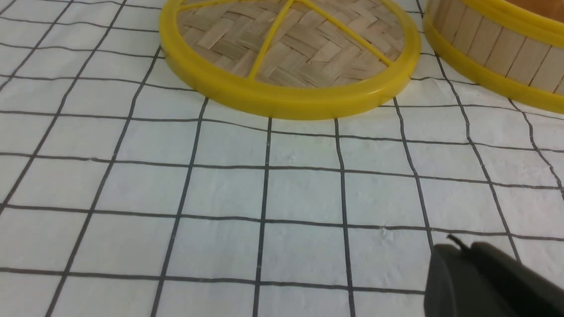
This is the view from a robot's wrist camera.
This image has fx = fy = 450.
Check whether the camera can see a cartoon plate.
Nope

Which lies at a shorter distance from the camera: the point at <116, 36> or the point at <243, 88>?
The point at <243, 88>

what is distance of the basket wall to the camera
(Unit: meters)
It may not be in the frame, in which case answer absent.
0.341 m

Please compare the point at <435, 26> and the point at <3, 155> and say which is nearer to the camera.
The point at <3, 155>

